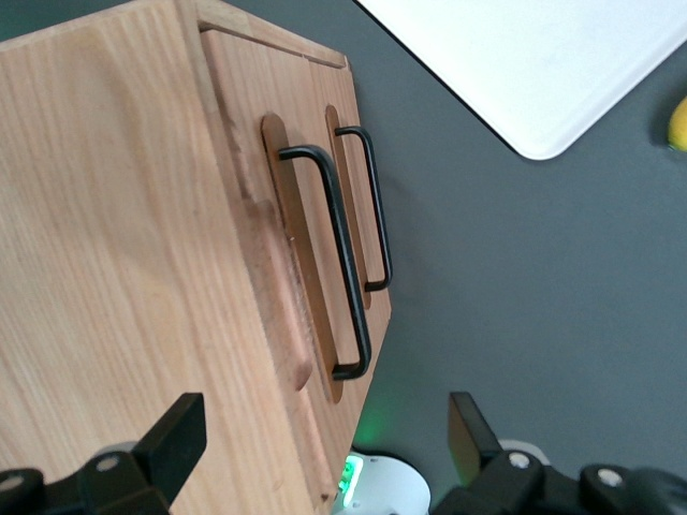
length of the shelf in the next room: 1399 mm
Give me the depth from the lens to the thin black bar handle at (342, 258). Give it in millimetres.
The camera's distance to the thin black bar handle at (342, 258) comes out to 268 millimetres.

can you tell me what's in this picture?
a light wooden cabinet with two black handles sits on a grey surface, with part of a white panel, a bit of something yellow, a white device with a green light and dark gripper parts around the edges.

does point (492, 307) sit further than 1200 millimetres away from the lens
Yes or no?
No

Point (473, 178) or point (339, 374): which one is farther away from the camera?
When point (473, 178) and point (339, 374) are compared by camera distance, the farther is point (473, 178).

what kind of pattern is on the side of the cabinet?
wood grain

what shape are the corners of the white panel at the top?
rounded

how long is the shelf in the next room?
the shelf in the next room is 1399 mm long.

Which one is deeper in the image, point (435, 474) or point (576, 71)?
Measured from the camera, the farther of point (576, 71) and point (435, 474) is point (435, 474).

